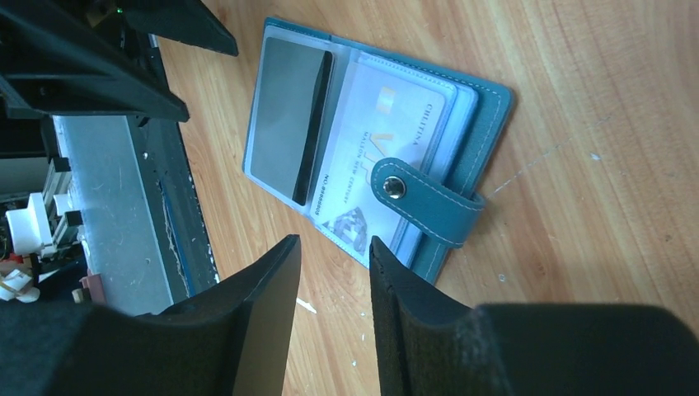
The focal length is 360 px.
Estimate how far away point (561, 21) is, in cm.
11.7
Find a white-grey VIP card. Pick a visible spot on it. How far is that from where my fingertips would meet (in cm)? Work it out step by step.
Where the fingertips would meet: at (332, 242), depth ≈ 14.9 cm
White-grey VIP card: at (389, 109), depth ≈ 15.5 cm
Ahead = object depth − fingertip depth = 15.5 − 14.9 = 0.6 cm
Right of the fingertips ≈ 2.5 cm
Down from the fingertips ≈ -5.7 cm
Distance = √(ahead² + right² + down²) = √(0.6² + 2.5² + (-5.7)²) = 6.3 cm
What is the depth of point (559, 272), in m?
0.128
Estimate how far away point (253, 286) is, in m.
0.089
